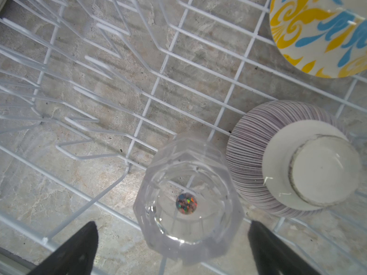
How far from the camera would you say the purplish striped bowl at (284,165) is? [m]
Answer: 0.120 m
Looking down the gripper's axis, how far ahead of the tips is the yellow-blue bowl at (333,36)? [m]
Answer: 0.088 m
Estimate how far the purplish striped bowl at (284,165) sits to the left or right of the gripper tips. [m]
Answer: 0.086 m right
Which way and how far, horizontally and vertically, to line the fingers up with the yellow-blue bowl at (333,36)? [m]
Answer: 0.133 m right / 0.101 m up
